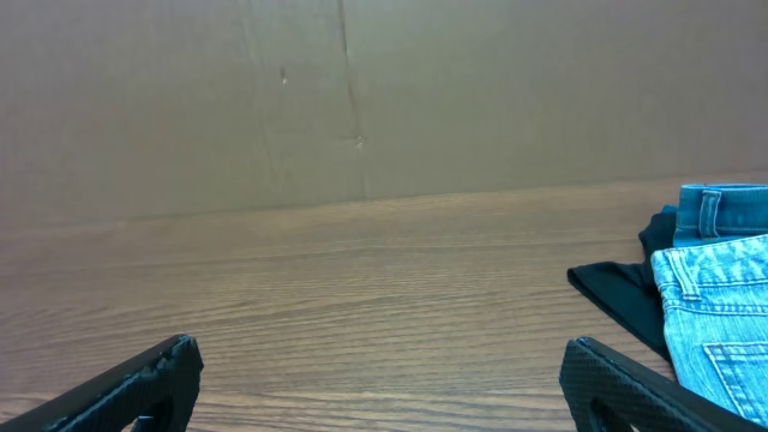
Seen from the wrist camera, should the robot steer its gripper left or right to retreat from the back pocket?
left
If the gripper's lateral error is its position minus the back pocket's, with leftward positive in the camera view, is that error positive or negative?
positive
